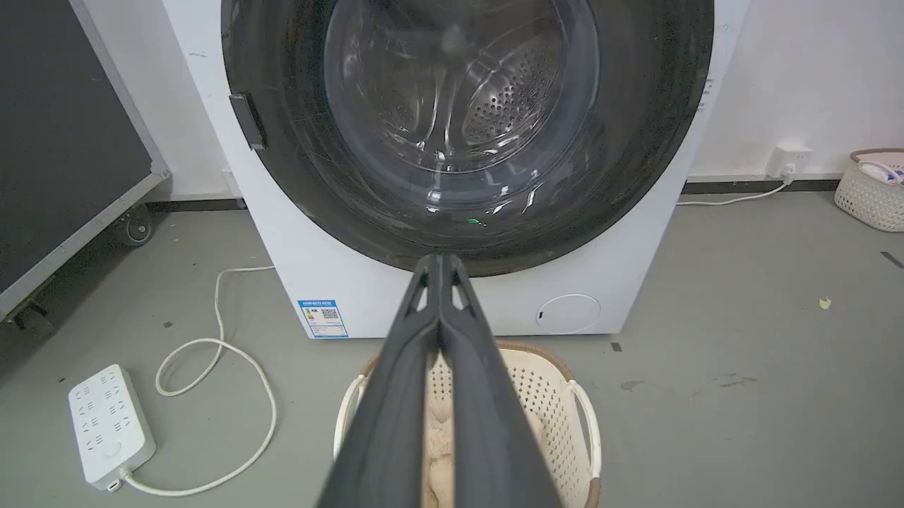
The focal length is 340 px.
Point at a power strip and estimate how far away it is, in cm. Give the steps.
Position in the image: (117, 446)
Edge pixels: (77, 441), (143, 416)
Span in pixels = √((143 − 77)² + (441 − 416)²) = 71 px
Real span ≈ 11.3 cm
Depth = focal length × real span / span in pixels = 340 × 11.3 / 71 = 54.1 cm
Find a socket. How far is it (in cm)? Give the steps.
Position in the image: (789, 159)
Edge pixels: (780, 178), (797, 143)
Span in pixels = √((797 − 780)² + (178 − 143)²) = 39 px
Real span ≈ 10.4 cm
Depth = focal length × real span / span in pixels = 340 × 10.4 / 39 = 90.7 cm
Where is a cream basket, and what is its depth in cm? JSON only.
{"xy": [551, 392], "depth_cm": 49.3}
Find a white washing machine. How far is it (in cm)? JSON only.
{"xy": [475, 129], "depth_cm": 45.5}
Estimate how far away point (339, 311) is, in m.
0.62
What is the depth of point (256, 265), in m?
0.91
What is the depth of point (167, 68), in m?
0.87
